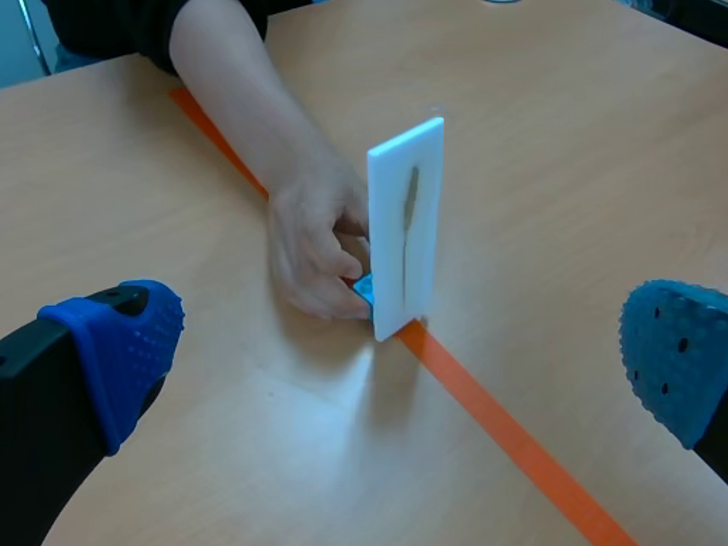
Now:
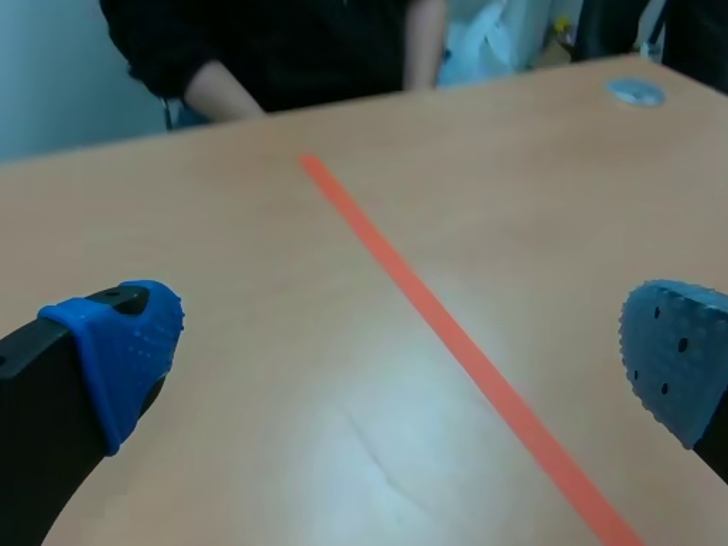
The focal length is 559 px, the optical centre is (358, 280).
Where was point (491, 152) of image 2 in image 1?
[358, 62]
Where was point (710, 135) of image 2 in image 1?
[566, 25]
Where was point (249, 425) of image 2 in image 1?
hidden
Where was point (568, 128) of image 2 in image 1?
[433, 31]
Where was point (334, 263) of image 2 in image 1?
[208, 184]
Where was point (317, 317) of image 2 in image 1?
[194, 235]
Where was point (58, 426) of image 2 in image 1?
on the gripper
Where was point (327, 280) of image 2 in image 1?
[202, 200]
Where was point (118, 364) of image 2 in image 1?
on the gripper
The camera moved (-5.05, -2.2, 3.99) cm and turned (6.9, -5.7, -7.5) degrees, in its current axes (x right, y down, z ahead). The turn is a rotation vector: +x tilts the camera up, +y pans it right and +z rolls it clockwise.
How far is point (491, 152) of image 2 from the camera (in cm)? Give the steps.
In image 1: (358, 62)
Lens distortion: small
With the camera's turn undone = (358, 62) rotated by (-6.9, 5.7, 7.5) degrees = (436, 140)
Disparity in x = 436 - 491 = -55 px
Pixels from centre = 436 - 358 = 78 px
Depth = (focal length * move right - pixels from centre * move ahead) / disparity = (559 * (-5.05) - 78 * 3.99) / (-55) = (-2822.95 - 311.22) / (-55) = -3134.17 / (-55) = 57.0 cm
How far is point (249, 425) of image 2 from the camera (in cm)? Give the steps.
In image 1: hidden, so can't triangulate
Depth by eye ≈ 32.9 cm
